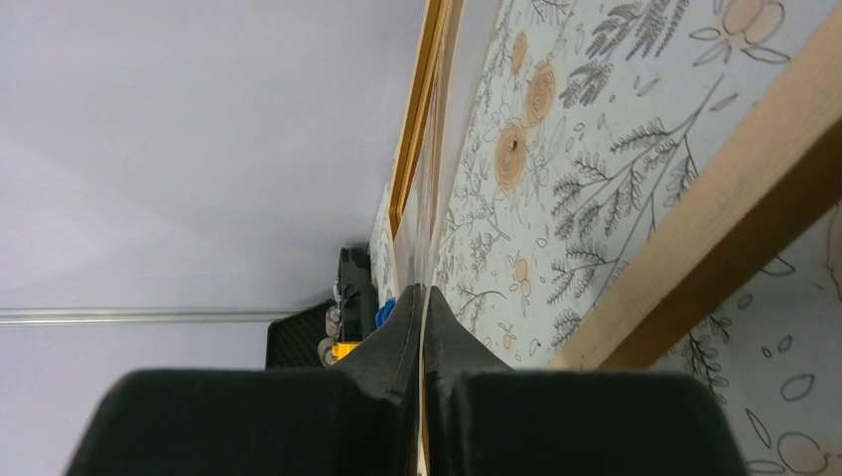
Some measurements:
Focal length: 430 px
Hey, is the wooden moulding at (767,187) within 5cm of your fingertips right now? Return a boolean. false
